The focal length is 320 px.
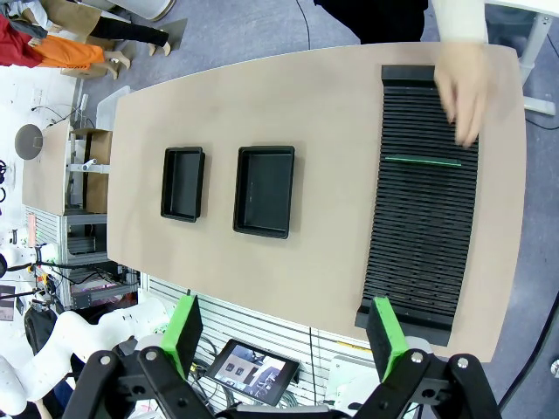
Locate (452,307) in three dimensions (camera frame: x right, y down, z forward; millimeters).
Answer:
(305, 156, 475)

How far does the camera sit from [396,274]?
0.529 m

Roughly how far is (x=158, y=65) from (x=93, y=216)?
127.3cm

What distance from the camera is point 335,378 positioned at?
74.3 centimetres

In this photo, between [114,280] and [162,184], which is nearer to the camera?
[162,184]

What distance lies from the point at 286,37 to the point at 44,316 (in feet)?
7.571

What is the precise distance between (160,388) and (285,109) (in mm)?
645

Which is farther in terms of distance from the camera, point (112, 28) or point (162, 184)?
point (112, 28)

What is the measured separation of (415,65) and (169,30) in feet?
7.719

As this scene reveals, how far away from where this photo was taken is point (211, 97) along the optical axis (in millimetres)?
756

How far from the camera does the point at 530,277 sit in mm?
1053

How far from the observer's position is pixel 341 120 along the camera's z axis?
590mm

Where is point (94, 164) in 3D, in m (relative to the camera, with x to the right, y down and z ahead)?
(-1.231, -0.362, 1.823)

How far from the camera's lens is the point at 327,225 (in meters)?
0.616

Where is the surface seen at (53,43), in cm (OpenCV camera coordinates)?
(-179.2, -139.7, 173.2)

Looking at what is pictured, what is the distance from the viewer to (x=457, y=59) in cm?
36.0

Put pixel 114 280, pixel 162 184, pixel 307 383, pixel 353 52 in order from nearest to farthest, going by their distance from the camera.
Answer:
pixel 353 52
pixel 307 383
pixel 162 184
pixel 114 280

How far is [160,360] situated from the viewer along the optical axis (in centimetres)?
8.9

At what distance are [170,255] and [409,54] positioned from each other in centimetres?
77.8

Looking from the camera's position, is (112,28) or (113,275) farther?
(113,275)

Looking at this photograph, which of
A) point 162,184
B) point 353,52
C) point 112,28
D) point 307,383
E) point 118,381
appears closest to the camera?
point 118,381

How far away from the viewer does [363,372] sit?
705mm

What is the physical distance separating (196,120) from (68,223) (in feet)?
4.830
